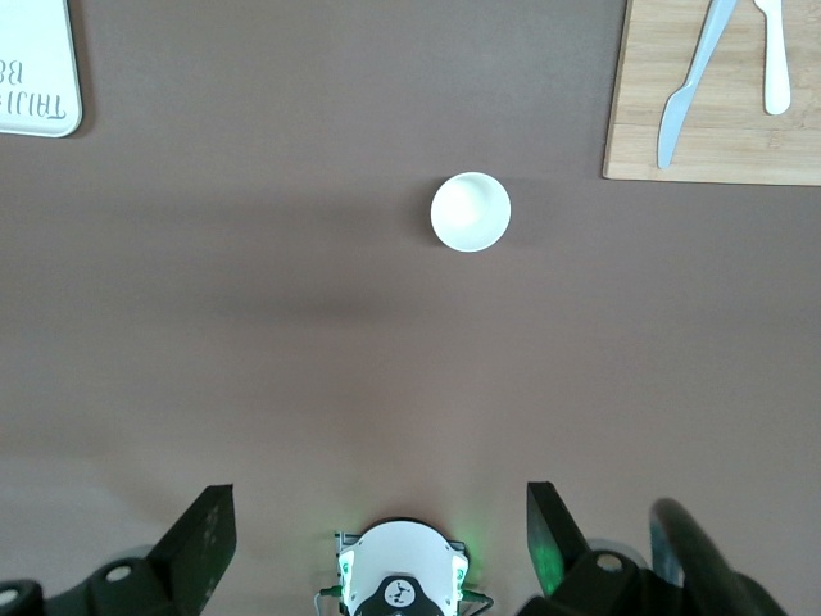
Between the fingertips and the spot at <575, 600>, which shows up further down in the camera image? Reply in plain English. The spot at <575, 600> is further down in the camera image.
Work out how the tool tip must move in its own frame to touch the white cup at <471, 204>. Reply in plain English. The fingertips will meet the white cup at <471, 204> after a gripper-frame move of 3.1 inches to the right, 5.1 inches up and 15.7 inches forward.
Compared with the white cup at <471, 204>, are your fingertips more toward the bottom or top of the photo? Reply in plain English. The fingertips are closer to the bottom edge than the white cup at <471, 204>.
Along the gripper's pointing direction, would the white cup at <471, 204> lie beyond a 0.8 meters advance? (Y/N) N
